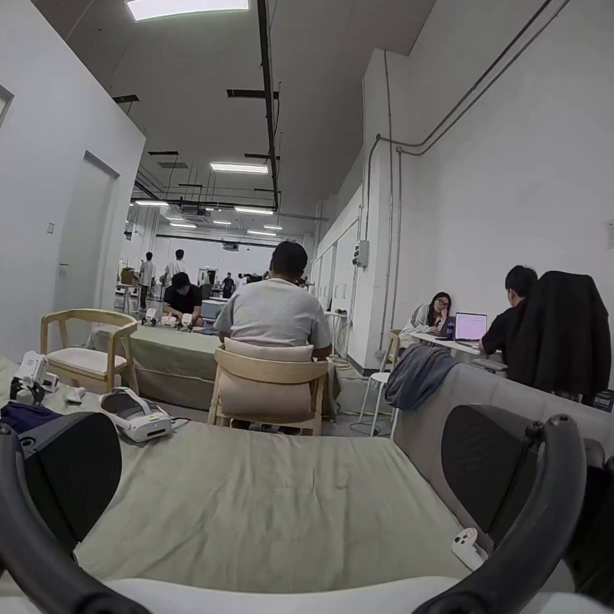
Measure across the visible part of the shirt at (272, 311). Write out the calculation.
True span ≈ 50.8 cm
Edge pixels: (222, 310), (324, 314)
Apparent span = sqrt((324 - 222)^2 + (314 - 310)^2) = 102 px
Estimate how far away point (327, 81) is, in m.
5.027
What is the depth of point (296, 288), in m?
1.416
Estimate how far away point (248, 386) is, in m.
1.161
